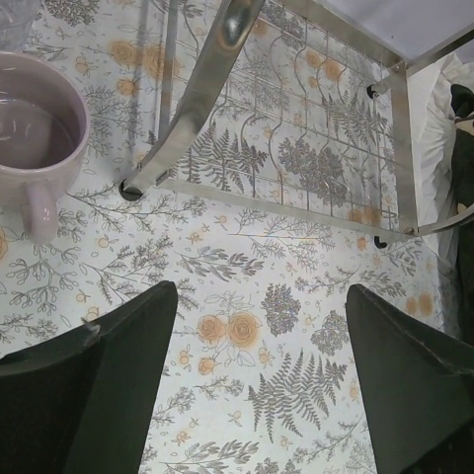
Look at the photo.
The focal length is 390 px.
Operator: If the picture were mirrored vertically, on which side of the chrome rail @ (236, 17) would the lilac mug @ (19, 118) show up, right or left?
Robot: left
Operator: If the next step is backing off from the lilac mug @ (19, 118), which way, left or right in the camera image, should the gripper head?
Robot: right
Operator: Suppose the picture is drawn on a screen starting at its top row. Which shows up first, the chrome rail @ (236, 17) or the lilac mug @ (19, 118)?
Robot: the chrome rail
